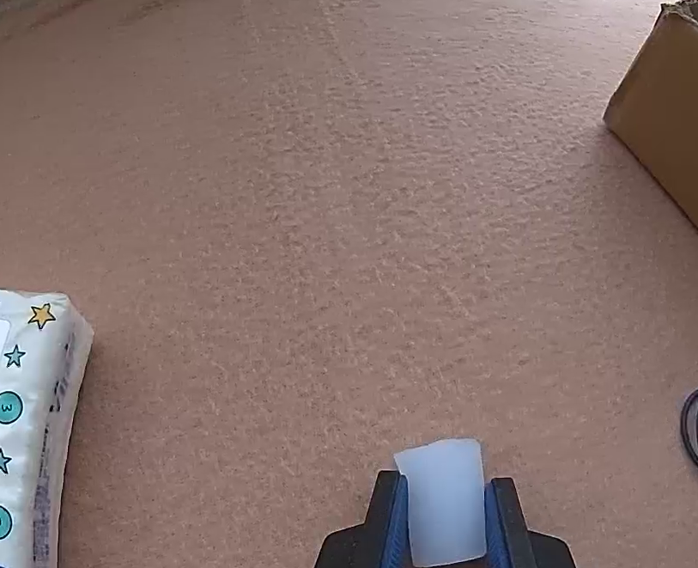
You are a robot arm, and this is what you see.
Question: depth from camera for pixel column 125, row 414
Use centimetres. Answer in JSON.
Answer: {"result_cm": 13.2}

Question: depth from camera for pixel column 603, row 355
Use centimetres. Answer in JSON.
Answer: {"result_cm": 14.9}

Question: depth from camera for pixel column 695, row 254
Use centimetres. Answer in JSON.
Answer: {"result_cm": 17.3}

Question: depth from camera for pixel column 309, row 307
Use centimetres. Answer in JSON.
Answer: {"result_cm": 15.0}

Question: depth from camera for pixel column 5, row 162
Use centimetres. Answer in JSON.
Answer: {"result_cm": 17.3}

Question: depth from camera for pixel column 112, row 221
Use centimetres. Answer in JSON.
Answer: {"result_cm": 16.1}

